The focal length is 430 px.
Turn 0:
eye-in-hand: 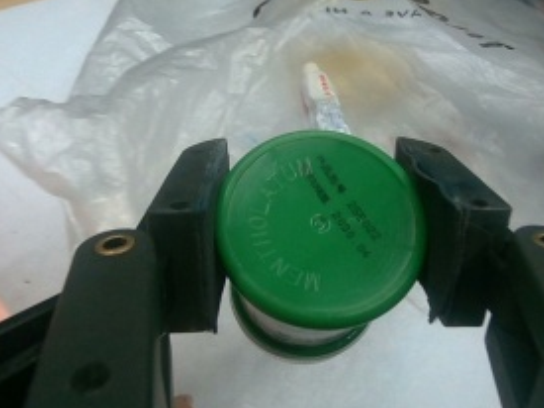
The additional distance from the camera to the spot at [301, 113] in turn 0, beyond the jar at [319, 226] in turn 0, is 24.8 centimetres.
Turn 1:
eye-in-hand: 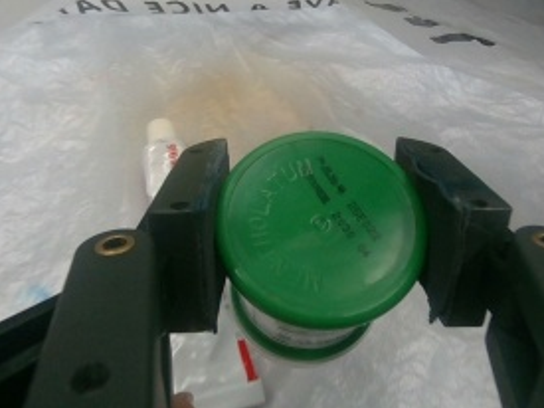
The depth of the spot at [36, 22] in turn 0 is 36.9 centimetres.
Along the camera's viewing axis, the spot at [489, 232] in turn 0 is 6.4 centimetres out.
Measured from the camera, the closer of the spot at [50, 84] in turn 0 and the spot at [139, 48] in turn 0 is the spot at [139, 48] in turn 0.
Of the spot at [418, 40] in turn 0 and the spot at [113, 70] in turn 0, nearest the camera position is the spot at [113, 70] in turn 0.
